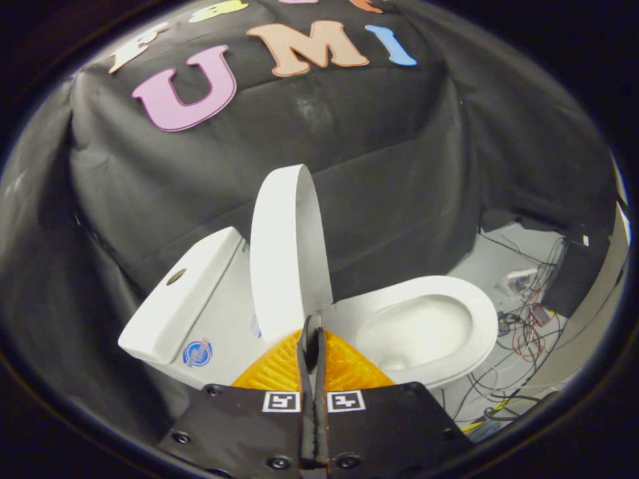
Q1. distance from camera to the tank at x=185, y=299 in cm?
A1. 23.0 centimetres

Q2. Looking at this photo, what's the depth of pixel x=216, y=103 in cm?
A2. 43.1 centimetres

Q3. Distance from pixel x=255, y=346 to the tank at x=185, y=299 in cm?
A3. 16.2 centimetres

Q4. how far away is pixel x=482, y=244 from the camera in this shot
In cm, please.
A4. 98.5 centimetres

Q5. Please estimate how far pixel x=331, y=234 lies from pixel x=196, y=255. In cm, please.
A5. 43.2 centimetres

